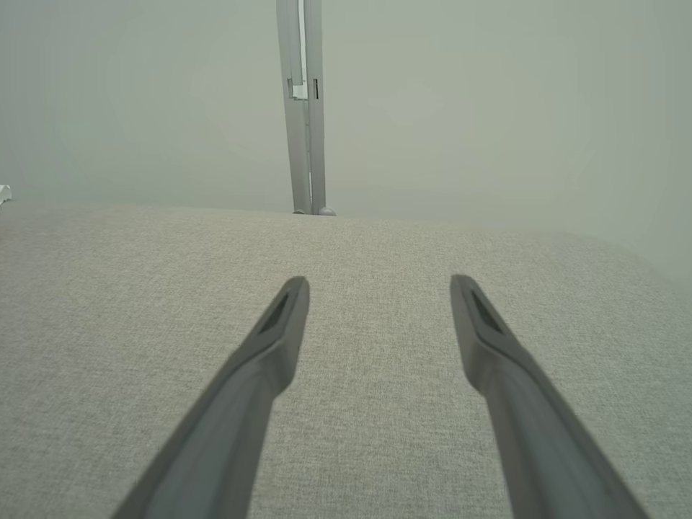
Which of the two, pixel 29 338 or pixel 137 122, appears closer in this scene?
pixel 29 338

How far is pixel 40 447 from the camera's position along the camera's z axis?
0.198m

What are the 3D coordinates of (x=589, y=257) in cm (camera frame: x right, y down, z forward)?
(28.0, -0.2, 39.1)

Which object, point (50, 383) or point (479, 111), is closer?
point (50, 383)

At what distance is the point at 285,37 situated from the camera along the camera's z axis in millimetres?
595

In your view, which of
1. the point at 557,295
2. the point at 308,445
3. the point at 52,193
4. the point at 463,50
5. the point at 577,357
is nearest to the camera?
the point at 308,445

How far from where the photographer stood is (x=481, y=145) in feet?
2.148

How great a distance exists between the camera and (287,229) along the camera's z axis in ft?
1.366

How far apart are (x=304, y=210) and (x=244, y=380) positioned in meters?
0.713

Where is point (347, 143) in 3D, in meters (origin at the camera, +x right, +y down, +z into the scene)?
(0.004, -0.226, 0.689)

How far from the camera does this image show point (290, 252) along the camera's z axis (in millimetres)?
370

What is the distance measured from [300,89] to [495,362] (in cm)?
66.2

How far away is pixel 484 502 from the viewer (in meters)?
0.177

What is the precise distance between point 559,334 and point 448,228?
19.2 cm

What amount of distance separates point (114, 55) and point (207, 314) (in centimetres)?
61.8

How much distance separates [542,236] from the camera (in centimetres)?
43.0

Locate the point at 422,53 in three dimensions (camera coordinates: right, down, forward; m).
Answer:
(0.128, -0.345, 0.582)

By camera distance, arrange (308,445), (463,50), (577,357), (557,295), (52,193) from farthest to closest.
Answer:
(52,193), (463,50), (557,295), (577,357), (308,445)

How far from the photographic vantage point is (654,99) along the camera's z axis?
0.580m

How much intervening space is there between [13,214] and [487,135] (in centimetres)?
72.9

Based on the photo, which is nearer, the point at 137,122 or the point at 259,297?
the point at 259,297

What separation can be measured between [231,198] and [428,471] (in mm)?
698

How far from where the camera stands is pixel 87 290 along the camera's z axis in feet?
1.037
